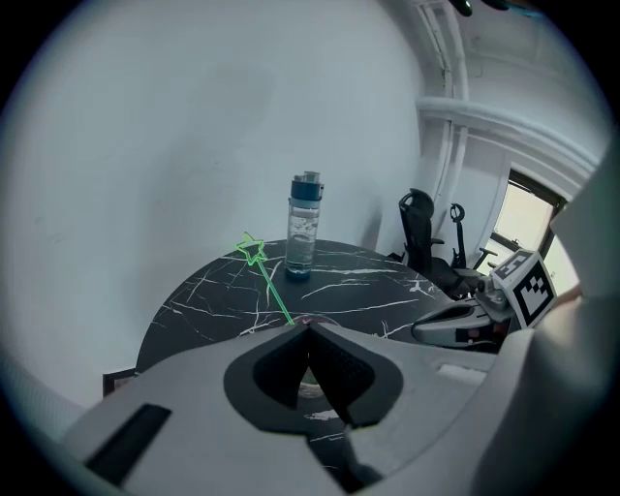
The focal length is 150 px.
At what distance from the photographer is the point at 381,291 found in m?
0.375

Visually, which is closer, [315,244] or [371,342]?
[371,342]

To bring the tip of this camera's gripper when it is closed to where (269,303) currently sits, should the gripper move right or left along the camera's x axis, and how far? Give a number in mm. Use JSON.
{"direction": "left", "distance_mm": 93}

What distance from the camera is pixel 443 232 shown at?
129.1 centimetres

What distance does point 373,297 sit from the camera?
35.0 cm

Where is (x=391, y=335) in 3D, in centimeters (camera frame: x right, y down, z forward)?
(17.1, 17.9, 25.2)

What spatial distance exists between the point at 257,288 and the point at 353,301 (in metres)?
0.234

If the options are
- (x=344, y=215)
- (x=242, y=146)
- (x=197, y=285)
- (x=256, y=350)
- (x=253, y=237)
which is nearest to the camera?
(x=256, y=350)

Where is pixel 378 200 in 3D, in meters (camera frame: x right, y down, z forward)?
(0.590, -0.422, 1.142)

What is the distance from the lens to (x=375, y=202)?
1.130 m

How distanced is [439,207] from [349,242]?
3.953ft

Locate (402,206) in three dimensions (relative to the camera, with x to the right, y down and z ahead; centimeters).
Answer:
(65.1, -29.8, 89.6)

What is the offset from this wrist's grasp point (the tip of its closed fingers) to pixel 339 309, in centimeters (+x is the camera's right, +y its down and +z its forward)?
(6.0, 8.1, 19.8)

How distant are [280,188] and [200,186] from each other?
1.017ft

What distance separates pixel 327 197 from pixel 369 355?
0.811m

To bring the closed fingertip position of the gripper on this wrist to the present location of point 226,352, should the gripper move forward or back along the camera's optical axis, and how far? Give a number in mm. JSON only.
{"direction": "back", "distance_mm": 53}

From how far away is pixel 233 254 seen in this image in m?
0.445

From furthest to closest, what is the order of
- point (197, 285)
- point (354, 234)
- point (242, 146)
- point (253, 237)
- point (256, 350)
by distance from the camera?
point (354, 234) → point (253, 237) → point (242, 146) → point (197, 285) → point (256, 350)

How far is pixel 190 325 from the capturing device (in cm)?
21.5

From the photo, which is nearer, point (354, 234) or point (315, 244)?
point (315, 244)

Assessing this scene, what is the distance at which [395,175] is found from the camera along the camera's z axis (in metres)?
1.154

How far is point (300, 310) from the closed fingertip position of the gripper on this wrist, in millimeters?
202

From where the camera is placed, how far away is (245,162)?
1.488 feet

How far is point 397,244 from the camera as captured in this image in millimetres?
2005

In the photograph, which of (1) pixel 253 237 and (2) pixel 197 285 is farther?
(1) pixel 253 237

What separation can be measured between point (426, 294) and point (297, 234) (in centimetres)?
43.2

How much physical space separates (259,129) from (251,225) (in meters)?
0.372
